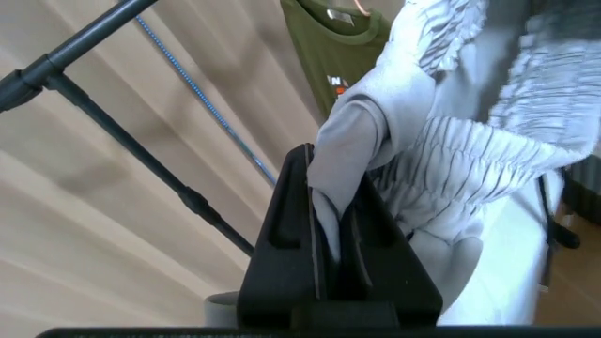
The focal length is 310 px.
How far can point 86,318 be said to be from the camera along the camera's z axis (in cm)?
98.2

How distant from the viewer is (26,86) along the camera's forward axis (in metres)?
0.374

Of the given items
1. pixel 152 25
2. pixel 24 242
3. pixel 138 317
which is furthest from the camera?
pixel 138 317

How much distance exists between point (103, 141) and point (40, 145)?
11.9 centimetres

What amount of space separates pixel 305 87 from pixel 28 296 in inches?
38.22

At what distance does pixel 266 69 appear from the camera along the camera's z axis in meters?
0.701

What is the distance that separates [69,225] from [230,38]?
621 mm

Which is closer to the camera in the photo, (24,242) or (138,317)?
(24,242)

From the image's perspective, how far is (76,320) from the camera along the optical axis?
0.971 metres

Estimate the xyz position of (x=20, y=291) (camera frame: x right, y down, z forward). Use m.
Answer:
(-0.771, 0.336, 0.841)

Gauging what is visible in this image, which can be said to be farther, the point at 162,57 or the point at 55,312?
the point at 55,312

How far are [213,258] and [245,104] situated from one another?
552 millimetres

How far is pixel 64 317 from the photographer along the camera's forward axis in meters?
0.948

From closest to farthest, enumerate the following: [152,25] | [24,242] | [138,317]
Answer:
[152,25], [24,242], [138,317]

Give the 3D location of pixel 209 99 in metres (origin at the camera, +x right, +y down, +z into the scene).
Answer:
(-0.201, -0.163, 0.699)

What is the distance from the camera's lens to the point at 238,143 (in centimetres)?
77.8

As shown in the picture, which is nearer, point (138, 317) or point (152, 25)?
point (152, 25)

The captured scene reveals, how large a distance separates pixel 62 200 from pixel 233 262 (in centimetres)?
53.1

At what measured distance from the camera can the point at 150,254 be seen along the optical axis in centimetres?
90.5

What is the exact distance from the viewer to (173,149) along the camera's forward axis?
0.750m

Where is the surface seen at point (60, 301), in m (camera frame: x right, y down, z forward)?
(-0.712, 0.395, 0.907)

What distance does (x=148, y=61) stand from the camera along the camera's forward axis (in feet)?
2.023

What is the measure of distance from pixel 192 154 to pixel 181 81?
19.1 centimetres
